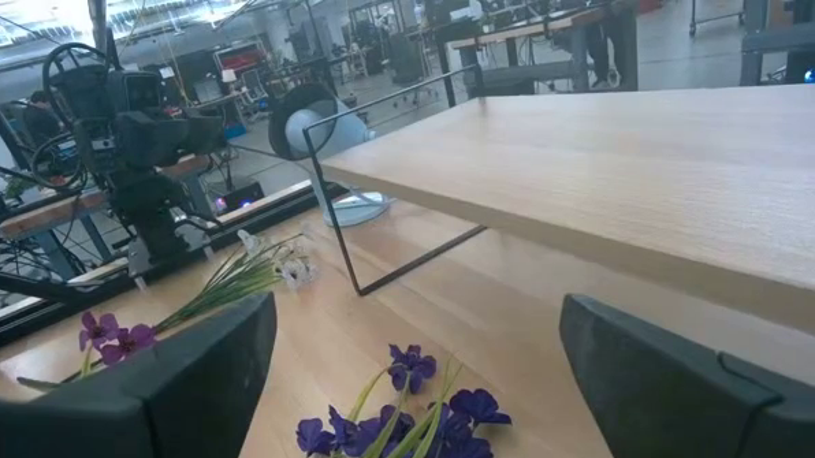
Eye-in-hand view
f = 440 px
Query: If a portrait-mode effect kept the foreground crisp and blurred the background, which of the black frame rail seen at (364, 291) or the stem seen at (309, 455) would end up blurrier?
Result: the black frame rail
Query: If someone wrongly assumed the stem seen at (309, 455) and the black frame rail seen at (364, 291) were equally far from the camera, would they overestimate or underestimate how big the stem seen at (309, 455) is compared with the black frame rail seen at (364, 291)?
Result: overestimate
